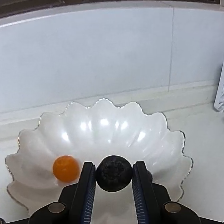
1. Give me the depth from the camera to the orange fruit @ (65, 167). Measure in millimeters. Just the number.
321
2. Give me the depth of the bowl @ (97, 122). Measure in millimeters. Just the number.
416
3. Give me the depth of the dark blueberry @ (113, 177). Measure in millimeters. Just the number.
116
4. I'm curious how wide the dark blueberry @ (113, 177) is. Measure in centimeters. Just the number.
2.1
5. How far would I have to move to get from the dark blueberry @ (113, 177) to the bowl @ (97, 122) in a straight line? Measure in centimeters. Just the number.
30.3
